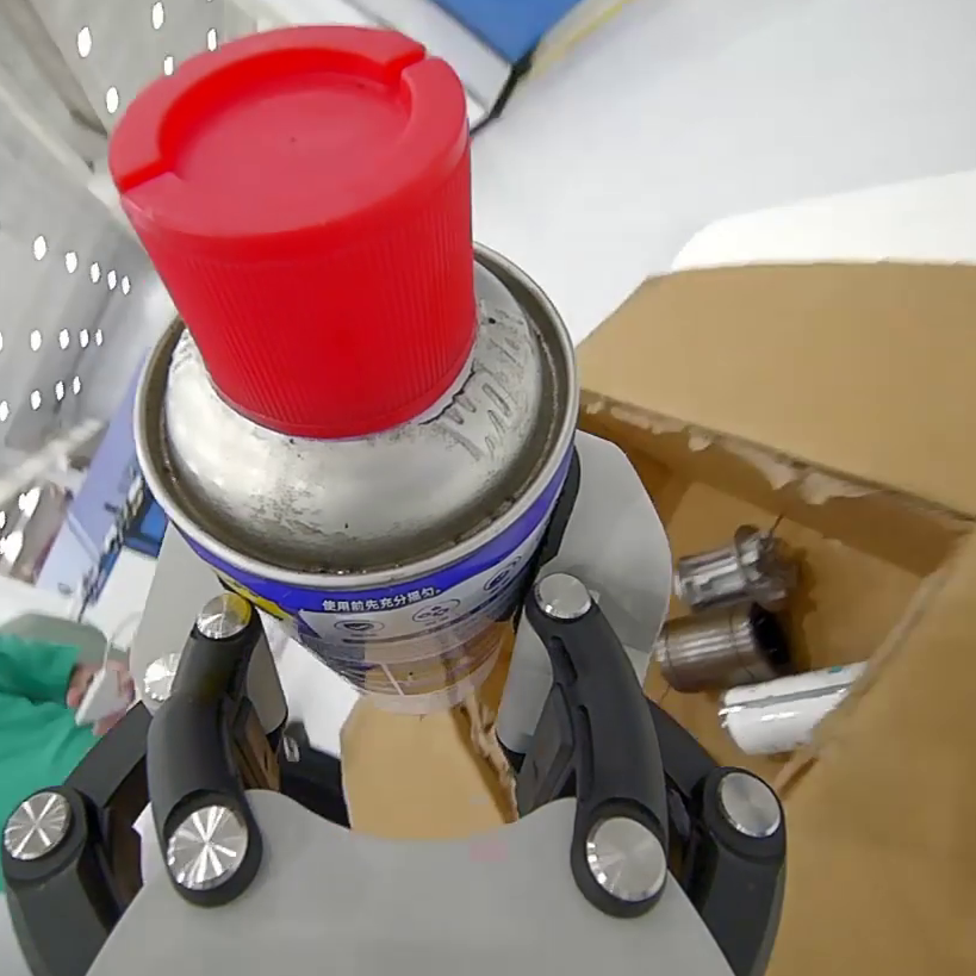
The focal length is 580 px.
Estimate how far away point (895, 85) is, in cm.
128.4
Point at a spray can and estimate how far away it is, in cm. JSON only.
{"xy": [355, 403], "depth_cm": 6.3}
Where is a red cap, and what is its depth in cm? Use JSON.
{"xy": [292, 180], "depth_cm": 4.9}
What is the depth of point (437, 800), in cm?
35.0
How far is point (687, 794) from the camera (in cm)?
7.5
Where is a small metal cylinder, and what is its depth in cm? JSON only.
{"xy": [737, 644], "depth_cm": 33.9}
